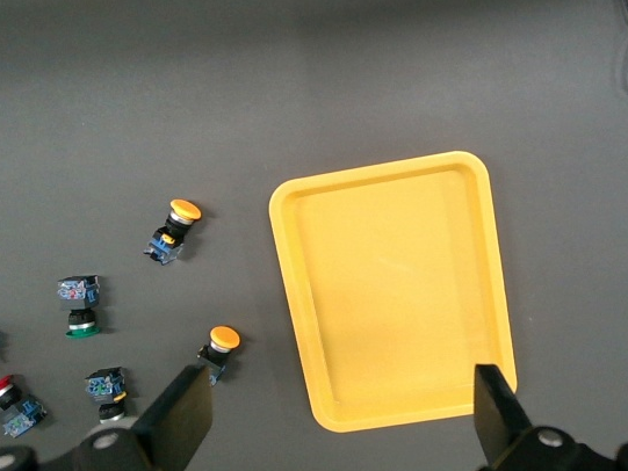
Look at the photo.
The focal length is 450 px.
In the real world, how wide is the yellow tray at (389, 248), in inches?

10.4

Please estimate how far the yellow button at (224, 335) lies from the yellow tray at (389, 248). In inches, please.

9.6

